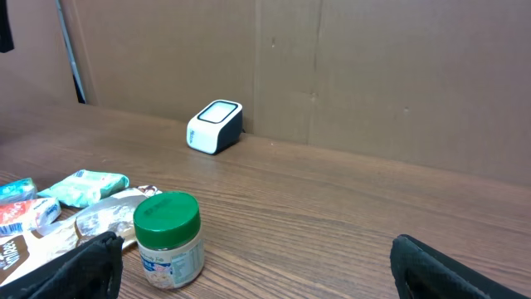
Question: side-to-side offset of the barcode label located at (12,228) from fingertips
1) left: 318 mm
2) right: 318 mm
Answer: 1) left: 318 mm

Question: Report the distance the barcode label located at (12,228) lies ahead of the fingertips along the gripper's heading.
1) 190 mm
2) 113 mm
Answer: 1) 190 mm

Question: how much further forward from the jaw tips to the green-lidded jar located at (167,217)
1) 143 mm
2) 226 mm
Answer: 1) 143 mm

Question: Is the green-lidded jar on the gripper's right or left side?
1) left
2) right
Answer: 1) left

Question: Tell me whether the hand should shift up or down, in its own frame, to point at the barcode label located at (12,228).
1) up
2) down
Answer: 2) down

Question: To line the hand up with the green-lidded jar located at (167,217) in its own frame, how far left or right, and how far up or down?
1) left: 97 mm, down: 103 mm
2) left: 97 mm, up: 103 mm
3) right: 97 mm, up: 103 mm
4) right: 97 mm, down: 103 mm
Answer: 1) left: 97 mm, down: 103 mm

